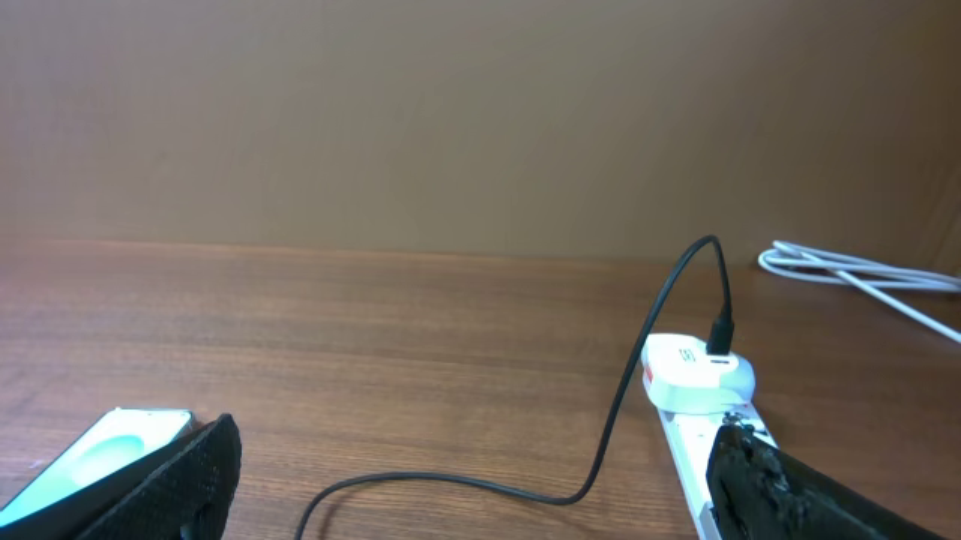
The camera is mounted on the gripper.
<question>Would the gripper have to move left or right to meet the phone? Reply in plain English.</question>
<answer>Looks like left.</answer>
<question>Measured only along the gripper's pointing direction, how far away from the fingertips is the phone? Reply in plain English.</question>
<answer>The phone: 0.186 meters.</answer>
